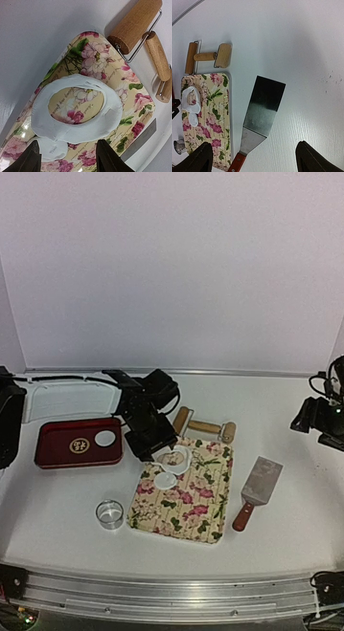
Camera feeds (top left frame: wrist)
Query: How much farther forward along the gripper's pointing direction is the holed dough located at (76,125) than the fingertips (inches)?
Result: 1.8 in.
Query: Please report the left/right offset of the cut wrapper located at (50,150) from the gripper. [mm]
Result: 25 mm to the left.
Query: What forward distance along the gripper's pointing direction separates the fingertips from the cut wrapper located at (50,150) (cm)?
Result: 2.9 cm.
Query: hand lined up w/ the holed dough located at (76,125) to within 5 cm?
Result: Yes.
